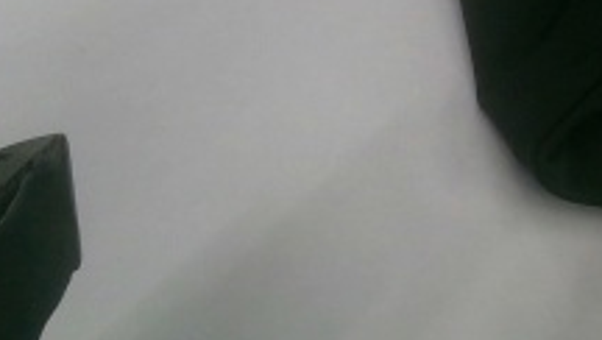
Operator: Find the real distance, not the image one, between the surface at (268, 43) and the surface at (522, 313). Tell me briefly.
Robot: Straight-line distance, the surface at (268, 43) to the surface at (522, 313): 98 millimetres.
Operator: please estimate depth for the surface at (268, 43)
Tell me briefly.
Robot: The estimated depth of the surface at (268, 43) from the camera is 174 millimetres.
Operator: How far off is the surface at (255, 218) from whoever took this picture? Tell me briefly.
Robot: In this image, the depth of the surface at (255, 218) is roughly 150 millimetres.
